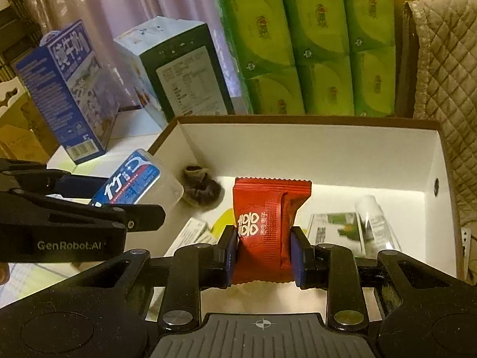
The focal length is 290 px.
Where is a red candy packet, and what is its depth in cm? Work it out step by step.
Pixel: (266, 206)
Opposite edges: (269, 281), (272, 179)
Span in pixels = √((272 - 269)² + (281 - 179)²) = 102 px
Actual span ≈ 5.2 cm
Depth = focal length · actual span / span in pixels = 290 · 5.2 / 102 = 14.8 cm
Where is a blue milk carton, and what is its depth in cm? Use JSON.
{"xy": [73, 93], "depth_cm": 49.7}
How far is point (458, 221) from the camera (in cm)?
19.7
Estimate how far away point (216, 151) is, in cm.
41.9
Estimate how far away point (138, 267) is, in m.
0.080
